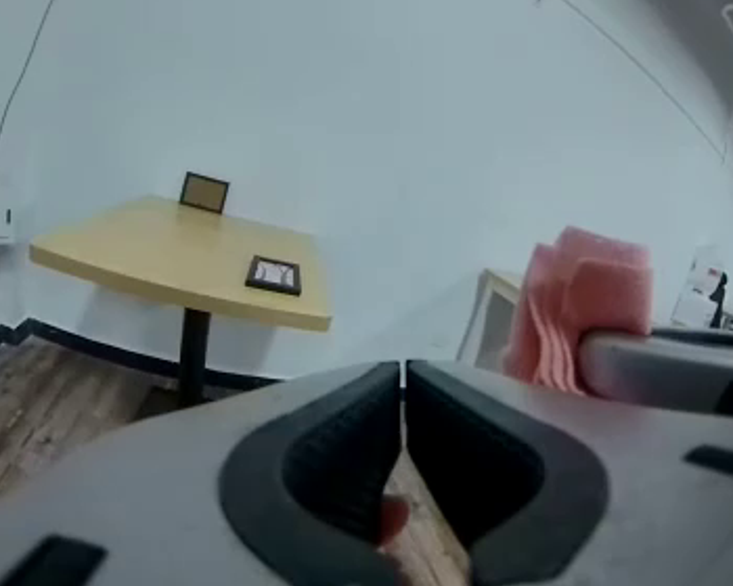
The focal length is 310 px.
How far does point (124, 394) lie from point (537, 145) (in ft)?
6.45

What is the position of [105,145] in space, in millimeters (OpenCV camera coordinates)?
(-913, -438, 846)

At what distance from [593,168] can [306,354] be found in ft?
5.29

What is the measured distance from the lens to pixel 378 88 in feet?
3.12

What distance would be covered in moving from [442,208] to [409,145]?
0.29 m

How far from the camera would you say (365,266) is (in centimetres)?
122.4

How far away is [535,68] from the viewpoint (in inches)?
39.46

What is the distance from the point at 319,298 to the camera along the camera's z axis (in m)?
0.67

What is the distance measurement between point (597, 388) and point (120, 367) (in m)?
1.52

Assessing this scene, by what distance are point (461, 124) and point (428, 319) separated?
830 millimetres

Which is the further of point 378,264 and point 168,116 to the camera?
point 378,264

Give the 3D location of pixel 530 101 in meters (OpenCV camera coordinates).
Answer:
(0.707, -0.787, 1.064)

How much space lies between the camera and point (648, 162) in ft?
4.39

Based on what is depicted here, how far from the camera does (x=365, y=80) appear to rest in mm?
931

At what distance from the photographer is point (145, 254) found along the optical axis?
578 millimetres

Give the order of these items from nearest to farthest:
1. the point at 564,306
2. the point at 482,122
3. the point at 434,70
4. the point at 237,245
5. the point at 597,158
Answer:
1. the point at 564,306
2. the point at 237,245
3. the point at 434,70
4. the point at 482,122
5. the point at 597,158

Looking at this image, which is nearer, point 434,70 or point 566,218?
point 434,70

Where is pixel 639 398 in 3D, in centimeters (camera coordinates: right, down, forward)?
(9.4, 4.4, 9.2)

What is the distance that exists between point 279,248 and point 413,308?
0.67 metres

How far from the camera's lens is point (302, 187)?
1054 millimetres

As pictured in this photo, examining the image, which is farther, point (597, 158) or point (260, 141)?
point (597, 158)

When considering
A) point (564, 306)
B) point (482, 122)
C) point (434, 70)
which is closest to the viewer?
point (564, 306)

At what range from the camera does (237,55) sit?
0.82 meters
